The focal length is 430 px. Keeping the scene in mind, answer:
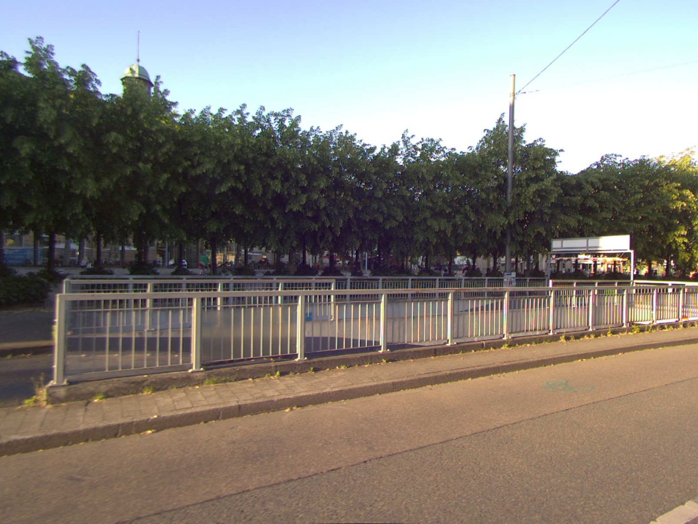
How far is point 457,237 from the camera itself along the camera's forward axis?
68.1ft

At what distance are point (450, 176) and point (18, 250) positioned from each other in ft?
182

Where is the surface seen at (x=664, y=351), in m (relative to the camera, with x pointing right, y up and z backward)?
(5.95, -1.61, -7.85)

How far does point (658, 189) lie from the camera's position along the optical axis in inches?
907

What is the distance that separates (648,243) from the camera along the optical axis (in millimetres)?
23415

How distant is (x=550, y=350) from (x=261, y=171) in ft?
41.9

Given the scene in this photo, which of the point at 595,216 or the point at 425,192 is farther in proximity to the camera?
the point at 595,216

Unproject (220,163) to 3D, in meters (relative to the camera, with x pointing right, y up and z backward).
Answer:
(-4.90, 3.62, -16.73)

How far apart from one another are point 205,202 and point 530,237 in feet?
50.3

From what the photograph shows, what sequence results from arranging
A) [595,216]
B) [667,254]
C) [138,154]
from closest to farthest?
[138,154]
[595,216]
[667,254]

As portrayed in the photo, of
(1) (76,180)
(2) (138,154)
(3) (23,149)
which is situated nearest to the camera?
(3) (23,149)

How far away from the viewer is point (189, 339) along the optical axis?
879 cm

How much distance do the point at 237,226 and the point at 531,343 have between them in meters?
12.8

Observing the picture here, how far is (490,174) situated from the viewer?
2244cm

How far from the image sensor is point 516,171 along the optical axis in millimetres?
21094

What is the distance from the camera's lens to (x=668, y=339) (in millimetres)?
9097

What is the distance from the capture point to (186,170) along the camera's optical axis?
15528mm

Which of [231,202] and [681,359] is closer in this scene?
[681,359]

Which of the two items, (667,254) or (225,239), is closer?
(225,239)

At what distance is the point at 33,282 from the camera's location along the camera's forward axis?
42.8 feet

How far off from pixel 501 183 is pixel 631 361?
16.2m

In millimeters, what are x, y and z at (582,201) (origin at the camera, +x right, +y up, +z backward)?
(12506, 3123, -22597)

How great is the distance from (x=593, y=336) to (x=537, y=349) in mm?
2258
